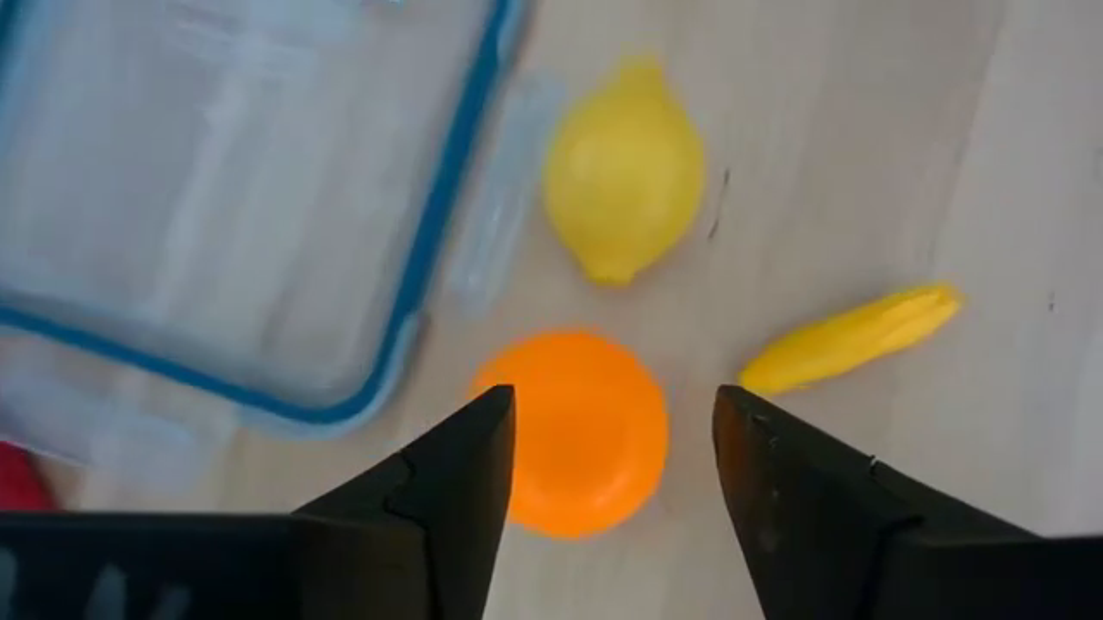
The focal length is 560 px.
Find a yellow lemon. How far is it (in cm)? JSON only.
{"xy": [624, 164], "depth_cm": 13.1}
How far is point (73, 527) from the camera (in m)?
0.035
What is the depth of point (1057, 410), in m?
0.160
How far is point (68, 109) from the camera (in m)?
0.170
